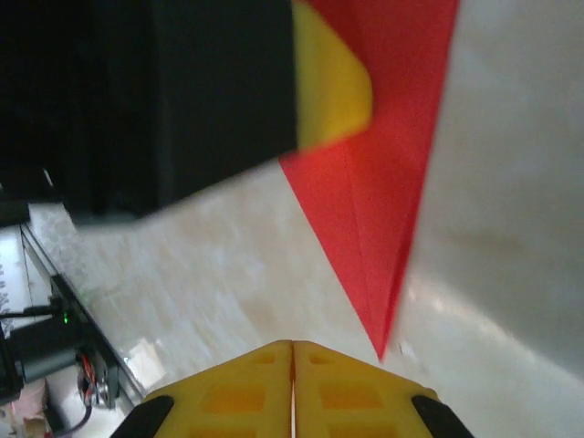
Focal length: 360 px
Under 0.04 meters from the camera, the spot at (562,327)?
No.
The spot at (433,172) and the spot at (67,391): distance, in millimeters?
Roughly 695 millimeters.
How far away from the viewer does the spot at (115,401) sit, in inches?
Roughly 15.0 inches.
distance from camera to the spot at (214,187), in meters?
Roughly 0.082 meters.
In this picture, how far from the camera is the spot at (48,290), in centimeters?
Roughly 57.1 centimeters.
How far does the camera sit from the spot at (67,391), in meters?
Roughly 0.583 meters.
